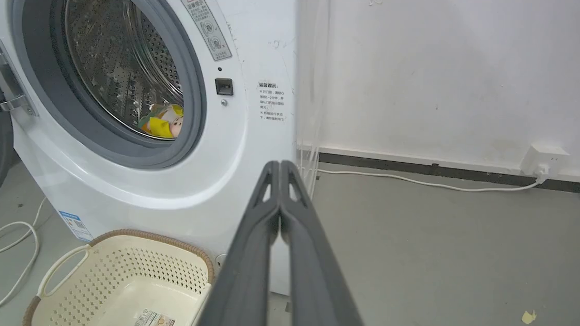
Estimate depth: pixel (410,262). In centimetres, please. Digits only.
66.1
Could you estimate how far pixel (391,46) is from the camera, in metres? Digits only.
0.729
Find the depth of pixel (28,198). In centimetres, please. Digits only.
86.5
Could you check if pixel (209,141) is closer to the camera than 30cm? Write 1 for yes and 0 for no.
0
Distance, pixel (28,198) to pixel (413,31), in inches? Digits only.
54.9
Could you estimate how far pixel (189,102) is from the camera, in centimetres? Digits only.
36.3
